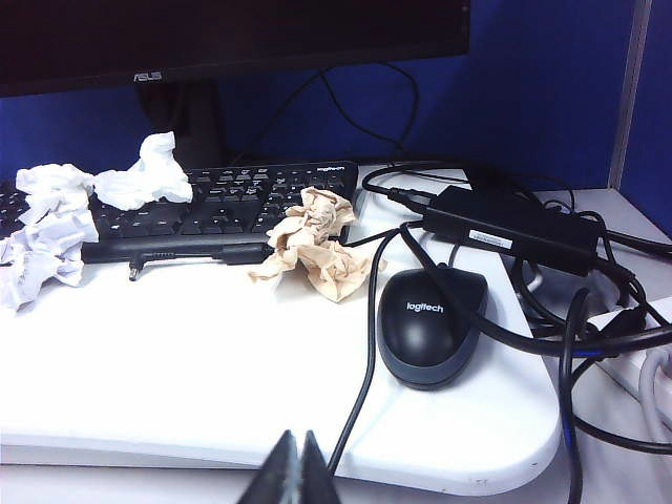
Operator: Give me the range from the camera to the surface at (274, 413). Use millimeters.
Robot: About 247 mm from the camera.
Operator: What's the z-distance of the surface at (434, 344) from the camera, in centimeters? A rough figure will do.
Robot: Around 24 cm.
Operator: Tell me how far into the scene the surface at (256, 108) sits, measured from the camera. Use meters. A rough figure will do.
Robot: It's 0.61 m away.
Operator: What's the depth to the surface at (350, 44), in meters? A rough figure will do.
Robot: 0.43 m.
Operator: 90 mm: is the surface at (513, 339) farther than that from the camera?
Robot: yep
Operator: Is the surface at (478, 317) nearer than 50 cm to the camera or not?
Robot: yep
